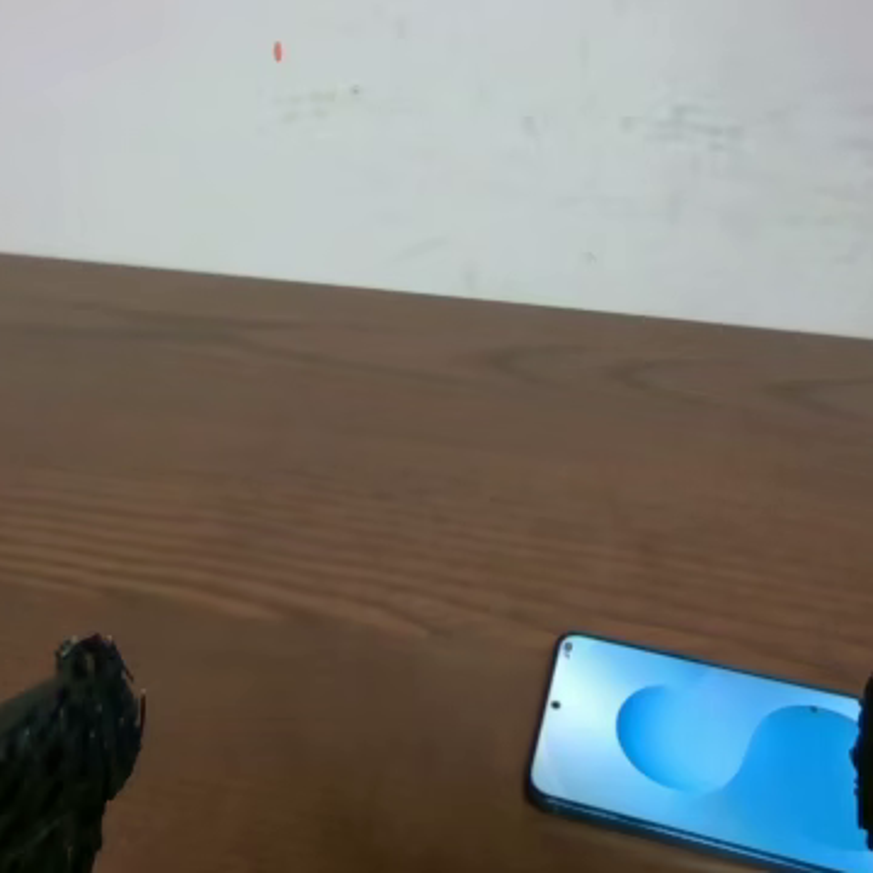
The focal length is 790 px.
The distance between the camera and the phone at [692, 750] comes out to 28 centimetres.
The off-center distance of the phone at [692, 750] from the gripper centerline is 7 centimetres to the right.
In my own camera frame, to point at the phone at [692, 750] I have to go down.
